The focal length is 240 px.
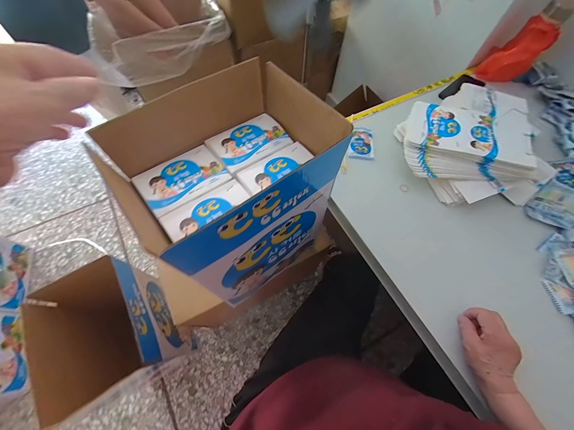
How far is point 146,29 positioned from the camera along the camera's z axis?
2.887ft

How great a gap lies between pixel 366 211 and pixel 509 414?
0.42 meters

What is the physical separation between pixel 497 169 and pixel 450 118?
0.515 ft

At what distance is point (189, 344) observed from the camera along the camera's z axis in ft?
2.94

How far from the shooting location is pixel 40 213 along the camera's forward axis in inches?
48.60

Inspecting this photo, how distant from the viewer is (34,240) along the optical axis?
1.16m

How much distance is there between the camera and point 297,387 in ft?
1.08

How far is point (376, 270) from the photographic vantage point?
52.2cm

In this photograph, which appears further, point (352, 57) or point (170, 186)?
point (352, 57)

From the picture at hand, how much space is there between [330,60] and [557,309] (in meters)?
1.28

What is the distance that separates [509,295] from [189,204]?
66.1 centimetres

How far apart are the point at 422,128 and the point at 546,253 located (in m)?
0.38

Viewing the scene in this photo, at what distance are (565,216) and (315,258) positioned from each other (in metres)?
0.80

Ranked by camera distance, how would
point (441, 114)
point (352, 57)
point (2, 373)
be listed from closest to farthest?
point (441, 114)
point (2, 373)
point (352, 57)

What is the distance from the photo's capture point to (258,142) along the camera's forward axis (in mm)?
468

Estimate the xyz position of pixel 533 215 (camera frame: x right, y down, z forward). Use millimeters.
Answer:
(568, 1, 561)

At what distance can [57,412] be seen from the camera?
0.56 meters

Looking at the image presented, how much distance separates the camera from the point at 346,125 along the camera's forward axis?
358 mm

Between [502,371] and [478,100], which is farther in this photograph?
[478,100]

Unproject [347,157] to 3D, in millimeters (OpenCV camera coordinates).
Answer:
(155, -146, 623)

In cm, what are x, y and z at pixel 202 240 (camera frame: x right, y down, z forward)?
(-11.4, 3.4, 33.0)

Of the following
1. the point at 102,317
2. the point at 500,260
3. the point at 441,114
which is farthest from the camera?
the point at 102,317

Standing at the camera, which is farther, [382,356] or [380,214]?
[382,356]
